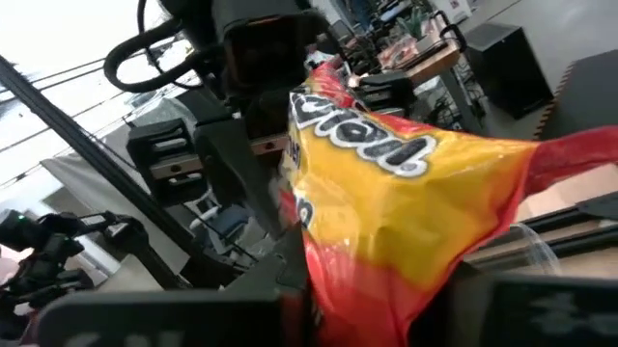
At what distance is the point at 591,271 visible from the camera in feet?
1.407

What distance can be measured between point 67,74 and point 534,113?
432.4cm

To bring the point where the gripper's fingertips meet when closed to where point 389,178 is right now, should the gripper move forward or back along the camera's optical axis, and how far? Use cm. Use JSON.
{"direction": "back", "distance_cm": 4.2}

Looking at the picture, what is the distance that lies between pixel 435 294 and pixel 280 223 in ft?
0.353

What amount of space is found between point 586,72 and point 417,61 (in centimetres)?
126.9

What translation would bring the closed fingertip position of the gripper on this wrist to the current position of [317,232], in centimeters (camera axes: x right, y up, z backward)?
(-0.9, 0.5, 3.6)

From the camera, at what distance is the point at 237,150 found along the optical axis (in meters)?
0.187

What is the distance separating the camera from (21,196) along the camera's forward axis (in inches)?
102.29

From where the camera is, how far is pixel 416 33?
1.848 meters

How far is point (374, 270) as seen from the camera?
61mm

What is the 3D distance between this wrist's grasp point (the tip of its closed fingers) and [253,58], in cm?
13.6

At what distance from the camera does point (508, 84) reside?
6.574 feet

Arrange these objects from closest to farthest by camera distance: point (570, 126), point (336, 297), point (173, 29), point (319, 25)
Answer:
point (336, 297) → point (319, 25) → point (173, 29) → point (570, 126)

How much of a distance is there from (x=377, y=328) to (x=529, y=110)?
251.0 cm

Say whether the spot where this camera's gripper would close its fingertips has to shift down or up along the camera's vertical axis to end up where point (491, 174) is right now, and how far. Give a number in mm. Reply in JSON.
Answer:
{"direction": "up", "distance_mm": 18}

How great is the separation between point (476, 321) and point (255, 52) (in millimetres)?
189

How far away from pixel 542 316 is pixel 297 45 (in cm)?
19.5

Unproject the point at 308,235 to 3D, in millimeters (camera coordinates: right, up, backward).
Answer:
(0, -15, -75)

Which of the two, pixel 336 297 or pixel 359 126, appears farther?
pixel 359 126

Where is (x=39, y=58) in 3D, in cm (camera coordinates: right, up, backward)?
(-273.9, 116.5, -313.9)

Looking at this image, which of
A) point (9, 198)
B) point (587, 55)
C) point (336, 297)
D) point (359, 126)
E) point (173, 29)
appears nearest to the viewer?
point (336, 297)

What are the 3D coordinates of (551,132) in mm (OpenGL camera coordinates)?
(1414, 236, -1803)

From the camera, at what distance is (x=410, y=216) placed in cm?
6.3

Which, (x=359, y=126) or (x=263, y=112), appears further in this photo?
(x=263, y=112)

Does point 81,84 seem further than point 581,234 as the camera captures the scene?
Yes

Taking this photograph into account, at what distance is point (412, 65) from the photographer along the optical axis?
5.652 feet

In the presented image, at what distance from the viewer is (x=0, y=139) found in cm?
273.3
